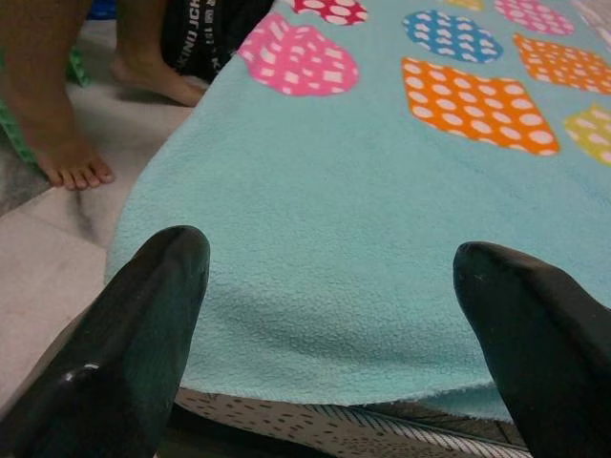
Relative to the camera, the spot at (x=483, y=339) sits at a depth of 0.09 m.
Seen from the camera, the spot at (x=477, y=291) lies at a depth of 0.09 m.
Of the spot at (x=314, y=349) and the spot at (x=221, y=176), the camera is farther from the spot at (x=221, y=176).
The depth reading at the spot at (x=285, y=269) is 0.21 m.
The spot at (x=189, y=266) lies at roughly 0.09 m from the camera.
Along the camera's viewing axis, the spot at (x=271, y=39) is 0.37 m out.
